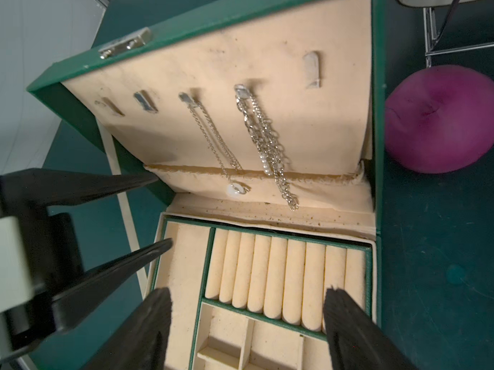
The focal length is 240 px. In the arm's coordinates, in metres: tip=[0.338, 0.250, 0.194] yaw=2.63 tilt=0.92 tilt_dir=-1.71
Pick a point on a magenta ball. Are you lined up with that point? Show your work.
Magenta ball: at (445, 108)
Spot straight below the gripper: (306, 285)
Gap right in the image ≈ 0.115 m
Gap up in the image ≈ 0.115 m
Image right, in the arm's axes = (cos(yaw), sin(yaw)) = (cos(2.63), sin(2.63)) = (-0.872, 0.490)
Image up, in the arm's axes = (-sin(yaw), cos(yaw)) = (-0.490, -0.872)
Move = gap right × image right + gap up × image up = 0.115 × (-0.872, 0.490) + 0.115 × (-0.490, -0.872) = (-0.157, -0.044) m
Goal = tip + move = (0.338, 0.250) + (-0.157, -0.044) = (0.181, 0.206) m
Distance to move = √((-0.157)² + (-0.044)²) = 0.163 m
Lined up (within 0.02 m)? 0.163 ≥ 0.02, so no
